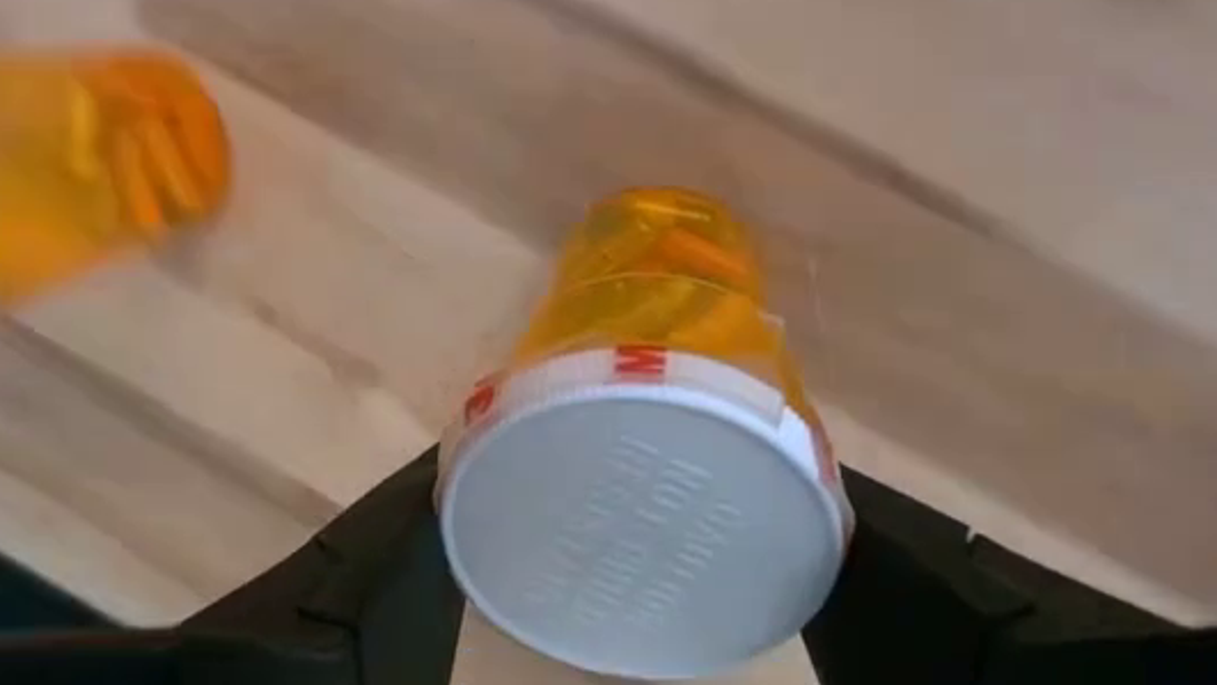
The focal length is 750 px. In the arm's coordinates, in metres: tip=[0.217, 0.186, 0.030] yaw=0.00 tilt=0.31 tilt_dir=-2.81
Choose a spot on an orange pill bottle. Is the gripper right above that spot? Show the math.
Orange pill bottle: pixel (645, 420)
Spot straight below the gripper: (630, 469)
Error right in the image ≈ 0.006 m
Error up in the image ≈ 0.026 m
Image right, in the arm's axes = (cos(yaw), sin(yaw)) = (cos(0.00), sin(0.00)) = (1.000, 0.000)
Image up, in the arm's axes = (-sin(yaw), cos(yaw)) = (0.000, 1.000)
Move = error right × image right + error up × image up = 0.006 × (1.000, 0.000) + 0.026 × (0.000, 1.000) = (0.006, 0.026) m
New position = tip + move = (0.217, 0.186) + (0.006, 0.026) = (0.223, 0.212) m
Length of the move = √(0.006² + 0.026²) = 0.027 m
Lined up (within 0.02 m)? 0.027 ≥ 0.02, so no
